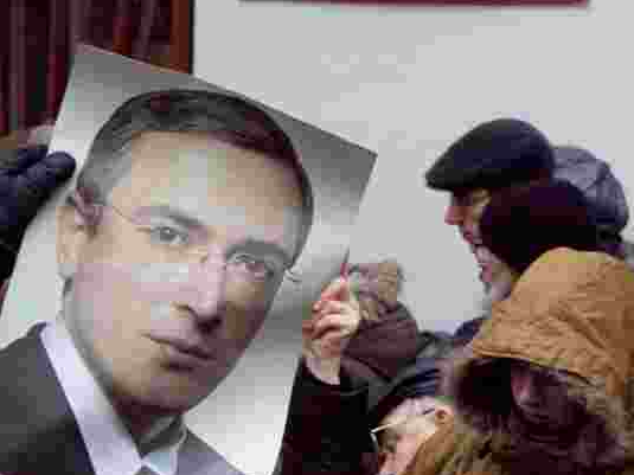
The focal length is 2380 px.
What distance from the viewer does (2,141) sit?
254 inches

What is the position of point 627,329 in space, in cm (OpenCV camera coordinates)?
(52, 16, 405)

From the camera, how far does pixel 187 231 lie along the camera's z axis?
3.96 meters

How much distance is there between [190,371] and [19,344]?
0.96ft

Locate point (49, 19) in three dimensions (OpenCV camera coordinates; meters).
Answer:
(-0.91, -0.74, 8.08)

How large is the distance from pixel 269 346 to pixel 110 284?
288 mm

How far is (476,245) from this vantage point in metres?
5.29

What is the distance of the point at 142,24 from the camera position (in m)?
7.97

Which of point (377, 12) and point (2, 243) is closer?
point (2, 243)

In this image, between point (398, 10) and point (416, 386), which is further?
point (398, 10)

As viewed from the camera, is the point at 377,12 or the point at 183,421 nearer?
the point at 183,421

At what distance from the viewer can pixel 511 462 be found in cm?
402

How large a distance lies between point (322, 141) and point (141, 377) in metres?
0.50

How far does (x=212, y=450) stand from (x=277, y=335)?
222 millimetres

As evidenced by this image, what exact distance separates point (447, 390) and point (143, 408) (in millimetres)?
521

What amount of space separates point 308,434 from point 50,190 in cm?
72

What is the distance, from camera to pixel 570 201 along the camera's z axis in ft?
16.3

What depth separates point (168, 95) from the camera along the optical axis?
3.97 meters

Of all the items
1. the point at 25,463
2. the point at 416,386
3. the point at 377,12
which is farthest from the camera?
the point at 377,12

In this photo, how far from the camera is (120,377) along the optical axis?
13.1 ft

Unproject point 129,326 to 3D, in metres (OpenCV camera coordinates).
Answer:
(-0.31, 0.15, 3.98)

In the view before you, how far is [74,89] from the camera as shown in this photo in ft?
13.0

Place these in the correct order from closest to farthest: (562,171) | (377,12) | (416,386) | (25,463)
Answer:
(25,463), (416,386), (562,171), (377,12)
